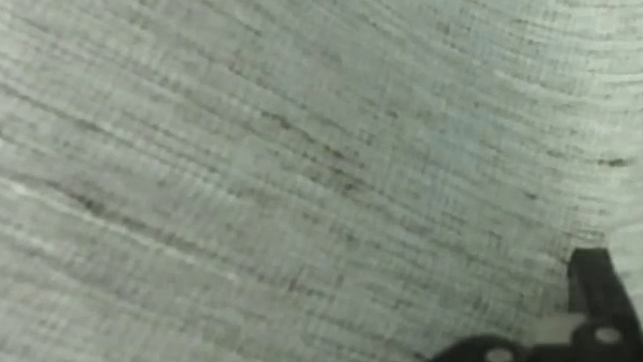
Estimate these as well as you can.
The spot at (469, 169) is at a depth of 187 millimeters.
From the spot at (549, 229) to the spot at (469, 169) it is 24 millimeters.
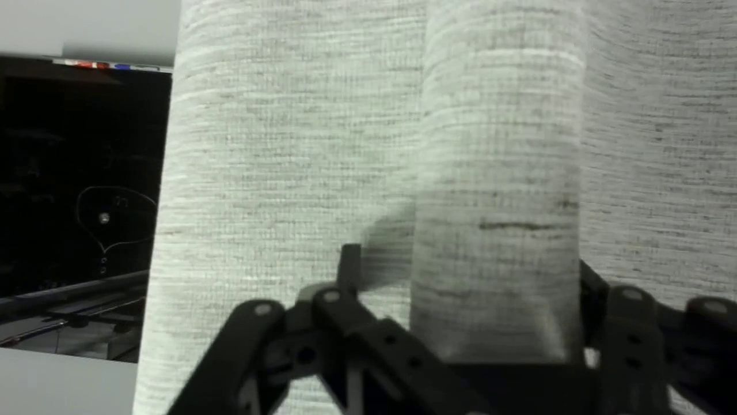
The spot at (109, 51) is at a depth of 1339 millimeters.
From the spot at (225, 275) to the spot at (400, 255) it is 73 millimeters.
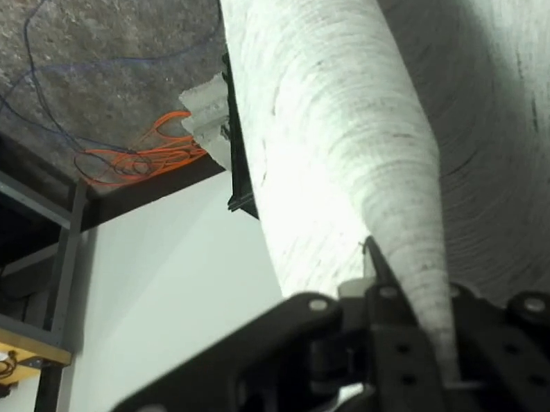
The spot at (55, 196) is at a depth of 2168 millimeters.
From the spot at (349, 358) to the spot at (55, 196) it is 2250 millimeters.
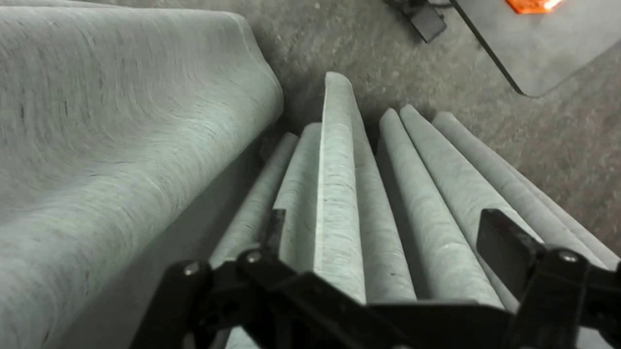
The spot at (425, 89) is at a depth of 1259 millimeters.
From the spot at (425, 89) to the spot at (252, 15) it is 653 millimeters.
